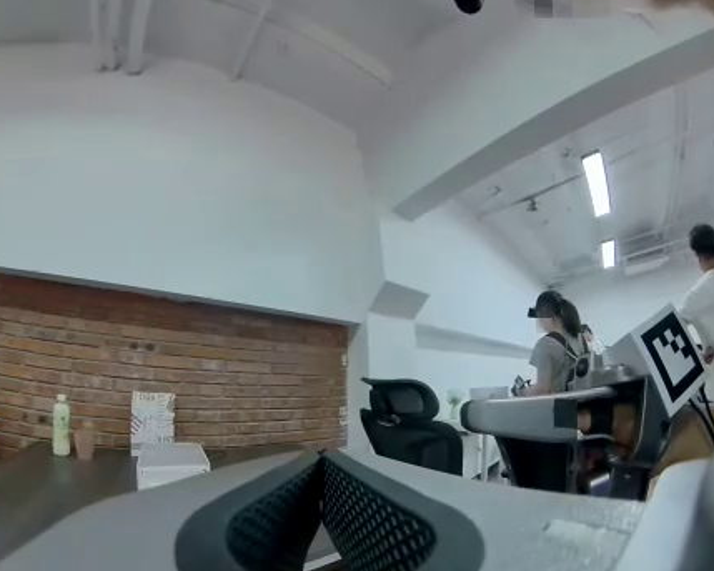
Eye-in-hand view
Tell me the distance between the surface at (215, 187) and the surface at (441, 303). A rough figure will do.
Answer:
about 185 cm
How far from the camera would you say the surface at (280, 357) is? A rough figure will do.
Answer:
about 125 cm
Estimate the distance that separates the surface at (192, 104) and the surface at (280, 357). A rough figure will do.
Answer:
about 166 cm
Which sits in front relative to the camera, the surface at (145, 343) or the surface at (441, 303)?
Answer:
the surface at (145, 343)
Which of the surface at (441, 97) and the surface at (215, 187) is at the front, depth-wise?
Answer:
the surface at (215, 187)
what is distance of the surface at (192, 104) to the camera
A rough figure will do.
Answer:
about 123 cm
